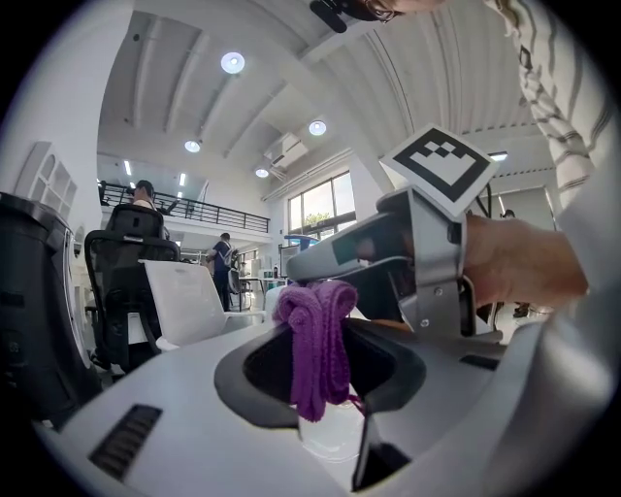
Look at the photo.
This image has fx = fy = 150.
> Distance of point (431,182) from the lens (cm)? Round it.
Roughly 7 cm.
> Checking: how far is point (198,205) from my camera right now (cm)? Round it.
Roughly 457 cm.
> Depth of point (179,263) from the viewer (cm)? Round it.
Roughly 61 cm.
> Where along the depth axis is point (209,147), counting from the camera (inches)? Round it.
Roughly 173 in.
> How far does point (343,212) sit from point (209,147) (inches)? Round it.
Roughly 231 in.
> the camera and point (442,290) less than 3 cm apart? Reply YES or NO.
NO.
